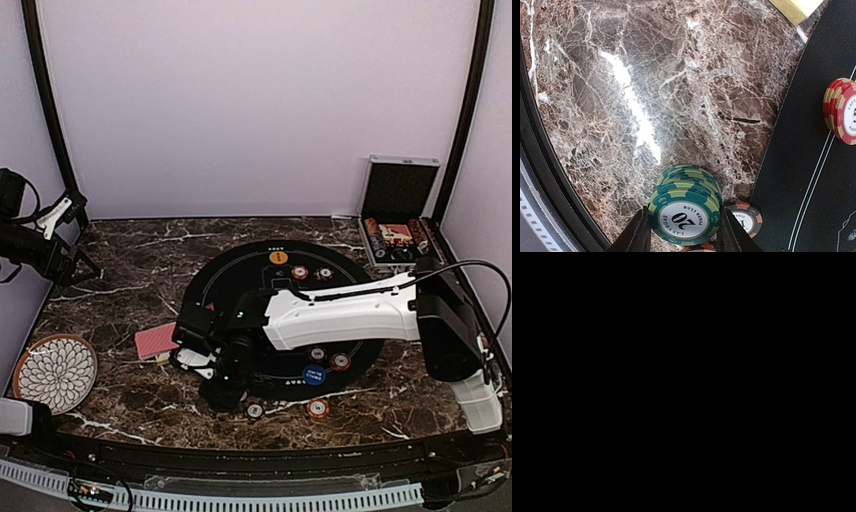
Ranking pixel (565, 27) and pixel (652, 241) by distance from the camera, which comes out farther?
Options: pixel (652, 241) | pixel (565, 27)
pixel (652, 241)
In this picture, how far from the camera is the single chip at (745, 217)?
Options: 11.0 cm | 18.7 cm | 31.7 cm
11.0 cm
Can you measure the single chip at (745, 217) to the black mat at (814, 174)?
Options: 5.9 cm | 12.9 cm
5.9 cm
How far off is pixel (621, 90) from pixel (565, 27)?
Options: 4.3 cm | 7.3 cm | 2.6 cm | 12.3 cm
7.3 cm
Based on this photo, what's the distance between pixel (659, 227) and pixel (761, 152)?
Options: 7.7 cm | 45.1 cm | 25.0 cm | 13.8 cm
7.7 cm
The black mat at (814, 174) — depth?
Options: 7.2 cm | 5.0 cm | 10.3 cm
10.3 cm
Estimate depth: pixel (621, 90).
Options: 5.7 cm | 1.6 cm | 10.8 cm | 3.1 cm
10.8 cm
